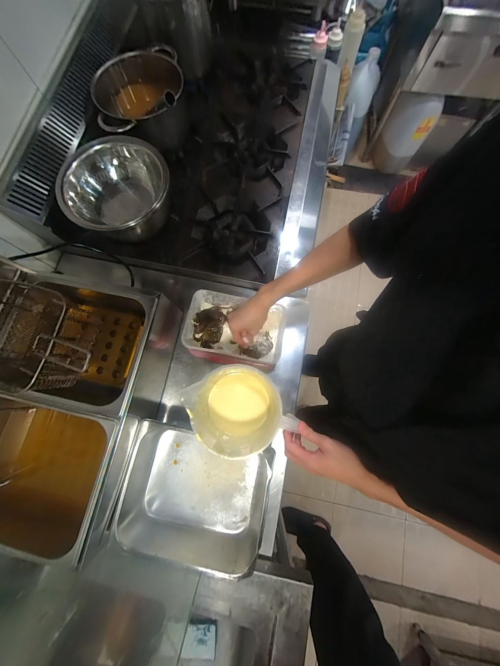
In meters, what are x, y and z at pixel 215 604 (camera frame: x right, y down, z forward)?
(-0.075, 0.593, 0.481)

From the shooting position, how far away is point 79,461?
2.090 feet

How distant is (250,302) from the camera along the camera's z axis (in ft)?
1.541

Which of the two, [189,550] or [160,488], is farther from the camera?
[160,488]

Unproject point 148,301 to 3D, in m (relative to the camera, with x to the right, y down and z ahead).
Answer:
(-0.230, -0.072, 0.499)

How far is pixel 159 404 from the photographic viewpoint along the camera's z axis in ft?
1.966

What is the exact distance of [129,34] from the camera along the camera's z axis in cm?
67.9

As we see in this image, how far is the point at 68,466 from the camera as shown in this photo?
0.618 meters

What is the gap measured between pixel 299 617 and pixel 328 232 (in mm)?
1823

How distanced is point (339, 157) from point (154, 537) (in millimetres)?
1783

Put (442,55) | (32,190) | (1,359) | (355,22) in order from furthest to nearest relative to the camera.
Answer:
(442,55), (355,22), (32,190), (1,359)

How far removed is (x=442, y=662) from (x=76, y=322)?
1972mm

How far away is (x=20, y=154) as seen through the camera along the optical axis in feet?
1.801

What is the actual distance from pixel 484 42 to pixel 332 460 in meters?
1.906

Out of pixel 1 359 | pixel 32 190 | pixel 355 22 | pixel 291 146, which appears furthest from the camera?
pixel 355 22

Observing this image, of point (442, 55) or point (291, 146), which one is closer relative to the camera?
point (291, 146)

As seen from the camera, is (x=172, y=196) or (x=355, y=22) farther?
(x=355, y=22)

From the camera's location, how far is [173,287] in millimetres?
694

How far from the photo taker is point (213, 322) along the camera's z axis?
62.1 cm

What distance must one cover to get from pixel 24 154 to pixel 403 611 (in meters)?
2.416

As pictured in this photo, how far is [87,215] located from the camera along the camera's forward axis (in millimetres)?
536

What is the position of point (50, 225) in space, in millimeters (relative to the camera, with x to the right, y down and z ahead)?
(-520, -280, 574)

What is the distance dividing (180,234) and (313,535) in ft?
4.707
